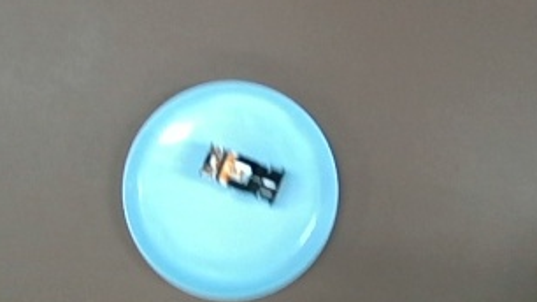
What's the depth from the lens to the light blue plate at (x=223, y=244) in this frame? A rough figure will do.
It's 23 inches away.

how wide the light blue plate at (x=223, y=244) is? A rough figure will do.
Around 7 inches, I'd say.

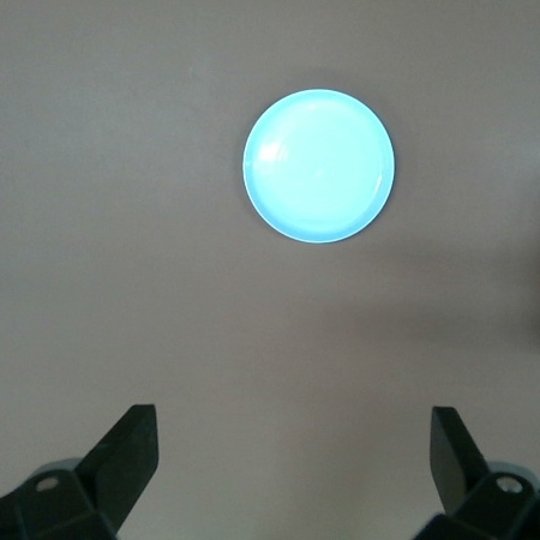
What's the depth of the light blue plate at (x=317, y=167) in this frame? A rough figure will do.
It's 23 inches away.

